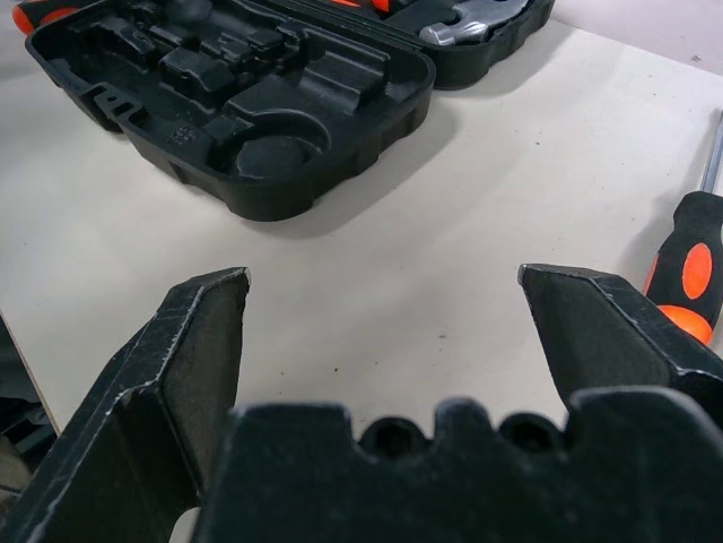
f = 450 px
> Estimate the real-world distance between the point at (x=681, y=239) and the point at (x=694, y=59).
A. 12.1 cm
B. 7.6 cm
C. 19.5 cm
D. 4.7 cm
C.
> Estimate the real-world distance between the point at (x=597, y=285) and the point at (x=210, y=86).
A. 12.5 cm
B. 24.5 cm
B.
> Estimate the real-world distance between the point at (x=357, y=45) and the point at (x=462, y=213).
A. 6.3 cm
B. 12.7 cm
C. 25.7 cm
B.
> distance camera the point at (x=694, y=59)
A. 30.1 cm
B. 14.7 cm
A.
